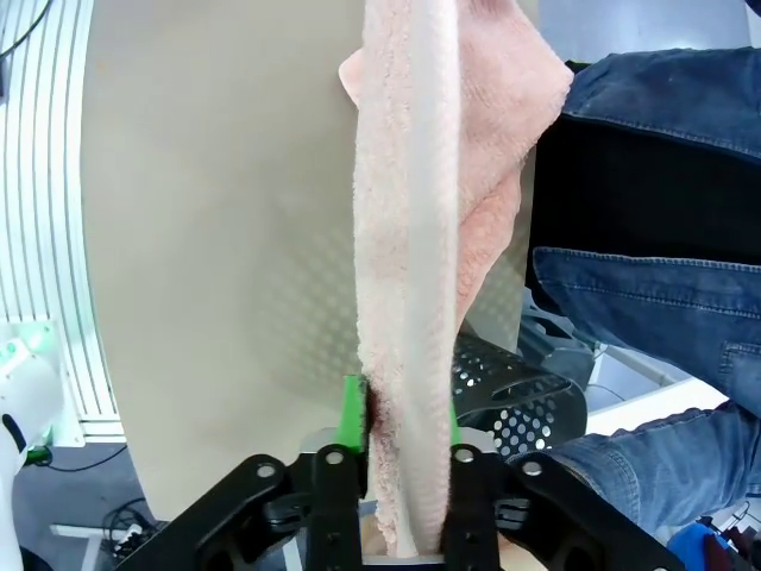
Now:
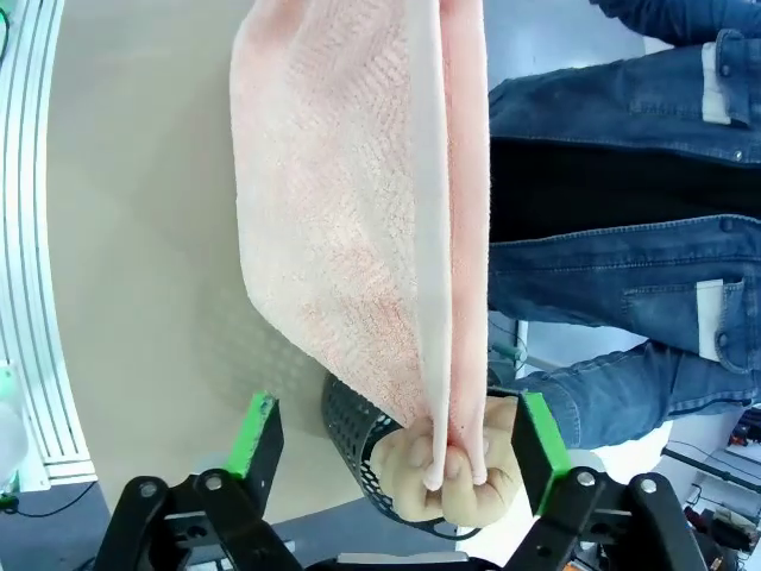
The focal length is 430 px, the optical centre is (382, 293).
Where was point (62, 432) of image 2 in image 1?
[100, 390]
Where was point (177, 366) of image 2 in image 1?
[218, 343]
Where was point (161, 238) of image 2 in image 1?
[207, 204]
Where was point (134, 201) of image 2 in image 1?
[179, 163]
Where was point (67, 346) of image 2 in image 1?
[101, 313]
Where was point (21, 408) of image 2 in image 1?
[60, 364]
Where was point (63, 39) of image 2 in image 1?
out of view
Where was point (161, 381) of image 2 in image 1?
[199, 356]
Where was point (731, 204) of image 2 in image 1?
out of view
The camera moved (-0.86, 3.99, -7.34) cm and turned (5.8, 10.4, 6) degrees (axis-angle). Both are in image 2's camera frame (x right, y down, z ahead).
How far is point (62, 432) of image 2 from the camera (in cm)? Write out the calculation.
In image 1: (100, 390)
Lens distortion: too large to triangulate
Estimated depth: about 57.8 cm
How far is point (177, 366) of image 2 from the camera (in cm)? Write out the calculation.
In image 1: (218, 343)
Lens distortion: too large to triangulate
Estimated depth: about 54.6 cm
